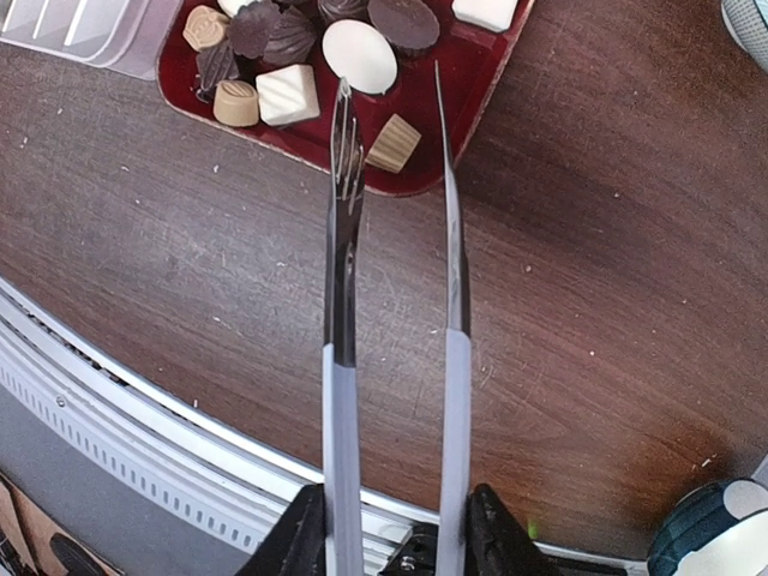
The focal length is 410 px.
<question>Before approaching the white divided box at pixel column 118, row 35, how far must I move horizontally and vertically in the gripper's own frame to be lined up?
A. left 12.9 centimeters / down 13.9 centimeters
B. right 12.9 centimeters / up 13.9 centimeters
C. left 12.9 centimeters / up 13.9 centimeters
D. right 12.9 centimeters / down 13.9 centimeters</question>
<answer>C. left 12.9 centimeters / up 13.9 centimeters</answer>
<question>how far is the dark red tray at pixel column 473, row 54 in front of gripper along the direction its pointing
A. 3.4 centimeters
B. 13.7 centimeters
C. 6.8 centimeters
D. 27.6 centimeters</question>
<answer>B. 13.7 centimeters</answer>
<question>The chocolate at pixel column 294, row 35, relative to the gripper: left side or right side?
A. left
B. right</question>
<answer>A. left</answer>
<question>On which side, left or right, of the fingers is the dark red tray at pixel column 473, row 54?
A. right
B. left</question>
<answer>A. right</answer>
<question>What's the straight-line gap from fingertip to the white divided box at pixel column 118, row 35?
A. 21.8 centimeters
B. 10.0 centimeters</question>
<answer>A. 21.8 centimeters</answer>
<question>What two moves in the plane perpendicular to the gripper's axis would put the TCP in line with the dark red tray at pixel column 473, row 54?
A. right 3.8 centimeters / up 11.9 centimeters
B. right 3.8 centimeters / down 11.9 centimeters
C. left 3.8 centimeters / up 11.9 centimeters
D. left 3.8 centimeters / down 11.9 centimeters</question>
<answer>A. right 3.8 centimeters / up 11.9 centimeters</answer>
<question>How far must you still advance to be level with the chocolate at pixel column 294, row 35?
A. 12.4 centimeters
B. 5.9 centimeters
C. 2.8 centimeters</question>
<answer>A. 12.4 centimeters</answer>
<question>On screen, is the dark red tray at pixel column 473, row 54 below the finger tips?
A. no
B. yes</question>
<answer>A. no</answer>
